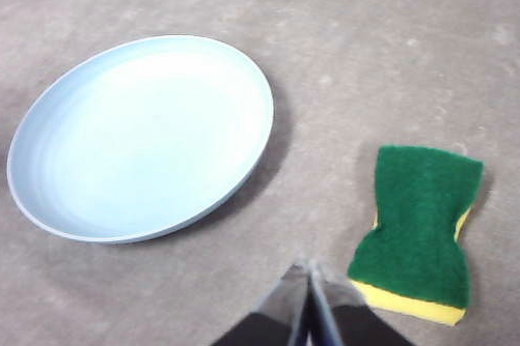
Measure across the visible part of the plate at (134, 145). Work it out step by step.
True span ≈ 19.7 cm
Edge pixels: (12, 191), (269, 89)
Apparent span = √((269 - 12)² + (191 - 89)²) = 277 px
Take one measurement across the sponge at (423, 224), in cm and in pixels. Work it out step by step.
True span ≈ 10.3 cm
Edge pixels: (402, 312), (441, 150)
Apparent span = √((441 - 402)² + (312 - 150)²) = 167 px
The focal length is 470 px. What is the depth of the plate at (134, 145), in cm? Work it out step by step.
Distance from the camera = focal length · true span / apparent span = 470 · 19.7 / 277 = 33.4 cm
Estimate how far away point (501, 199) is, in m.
0.314
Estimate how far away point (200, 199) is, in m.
0.331
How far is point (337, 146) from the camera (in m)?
0.355
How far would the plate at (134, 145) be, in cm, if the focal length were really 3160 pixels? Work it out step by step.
Distance from the camera = focal length · true span / apparent span = 3160 · 19.7 / 277 = 224.7 cm
